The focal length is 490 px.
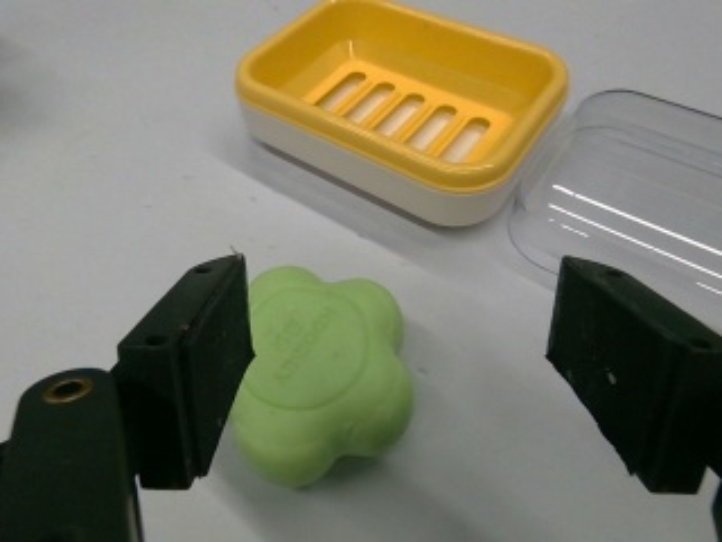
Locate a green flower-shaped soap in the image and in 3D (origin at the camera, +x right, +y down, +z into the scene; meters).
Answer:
(326, 366), at (-0.009, 0.026, 0.133)

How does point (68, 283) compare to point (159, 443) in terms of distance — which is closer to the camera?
point (159, 443)

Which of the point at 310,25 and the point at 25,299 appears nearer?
the point at 25,299

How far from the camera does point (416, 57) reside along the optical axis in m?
0.24

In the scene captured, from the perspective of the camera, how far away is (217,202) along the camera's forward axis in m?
0.22

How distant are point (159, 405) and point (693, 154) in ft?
0.80

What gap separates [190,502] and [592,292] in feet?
0.42

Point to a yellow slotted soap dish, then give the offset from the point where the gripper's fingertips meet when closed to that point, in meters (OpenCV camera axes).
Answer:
[404,102], offset (0.013, -0.089, 0.127)

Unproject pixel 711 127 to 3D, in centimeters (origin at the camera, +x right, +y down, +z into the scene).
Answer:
(16.5, -6.7, 22.9)

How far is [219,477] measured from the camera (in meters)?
0.15

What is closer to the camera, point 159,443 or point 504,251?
point 159,443

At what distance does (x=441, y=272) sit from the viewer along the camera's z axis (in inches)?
7.53

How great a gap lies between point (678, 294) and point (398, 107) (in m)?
0.14

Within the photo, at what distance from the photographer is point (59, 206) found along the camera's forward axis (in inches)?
8.68

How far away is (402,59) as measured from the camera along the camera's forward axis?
0.25 meters

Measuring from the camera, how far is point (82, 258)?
0.666 ft

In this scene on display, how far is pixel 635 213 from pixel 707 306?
0.150ft

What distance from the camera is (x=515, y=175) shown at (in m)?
0.18

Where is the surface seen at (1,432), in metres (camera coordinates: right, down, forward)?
(-0.120, 0.054, 0.162)
